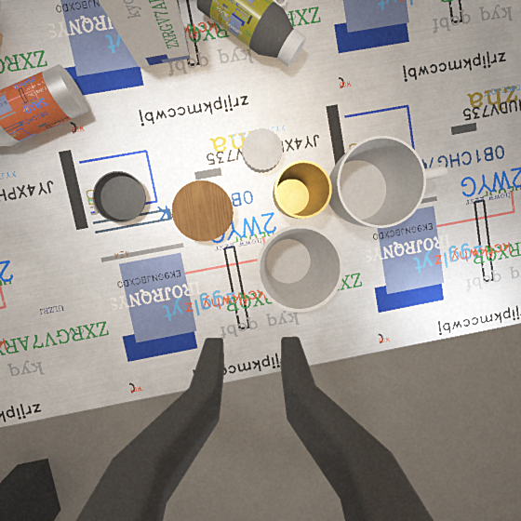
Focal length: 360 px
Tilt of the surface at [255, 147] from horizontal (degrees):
0
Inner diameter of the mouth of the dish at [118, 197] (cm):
4.8
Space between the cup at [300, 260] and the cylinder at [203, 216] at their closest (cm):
4.2
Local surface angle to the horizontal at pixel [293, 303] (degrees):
81
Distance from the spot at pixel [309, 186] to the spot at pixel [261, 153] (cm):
5.9
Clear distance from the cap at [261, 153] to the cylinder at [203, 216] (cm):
3.5
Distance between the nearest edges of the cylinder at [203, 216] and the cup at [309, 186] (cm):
4.0
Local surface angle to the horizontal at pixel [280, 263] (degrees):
0
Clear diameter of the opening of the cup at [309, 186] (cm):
4.6
